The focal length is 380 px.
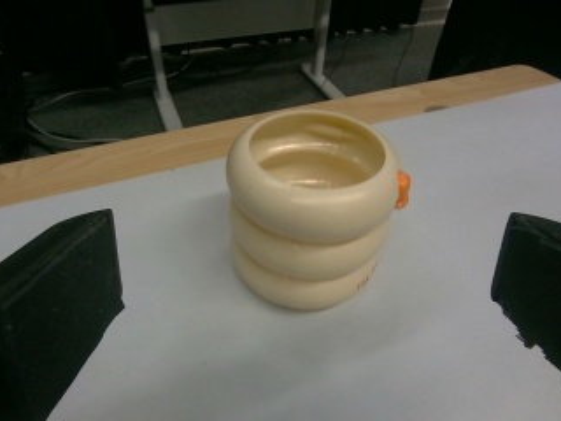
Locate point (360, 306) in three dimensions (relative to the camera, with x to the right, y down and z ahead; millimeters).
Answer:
(54, 65, 260)

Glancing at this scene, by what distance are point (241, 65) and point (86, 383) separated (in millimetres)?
2023

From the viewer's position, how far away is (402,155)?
390 millimetres

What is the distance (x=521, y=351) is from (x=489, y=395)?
0.041 meters

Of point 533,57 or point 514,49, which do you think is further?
point 514,49

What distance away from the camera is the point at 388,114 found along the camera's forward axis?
49.1cm

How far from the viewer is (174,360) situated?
225 millimetres

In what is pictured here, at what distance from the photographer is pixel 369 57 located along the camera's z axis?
219.1 cm

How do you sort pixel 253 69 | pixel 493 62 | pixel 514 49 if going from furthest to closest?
1. pixel 253 69
2. pixel 493 62
3. pixel 514 49

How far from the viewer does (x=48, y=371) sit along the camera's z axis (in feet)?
0.211

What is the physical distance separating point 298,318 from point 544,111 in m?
0.430

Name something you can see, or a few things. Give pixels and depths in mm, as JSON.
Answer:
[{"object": "ribbed cream cup", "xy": [311, 209], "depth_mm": 193}]

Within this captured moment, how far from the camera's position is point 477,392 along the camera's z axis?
0.222 m

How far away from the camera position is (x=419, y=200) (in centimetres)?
34.1

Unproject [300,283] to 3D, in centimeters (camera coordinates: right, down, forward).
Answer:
(1.2, 4.4, 23.2)

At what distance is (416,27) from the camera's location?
2601mm

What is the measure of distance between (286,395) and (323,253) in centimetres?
8.4

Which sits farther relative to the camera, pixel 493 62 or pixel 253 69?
pixel 253 69
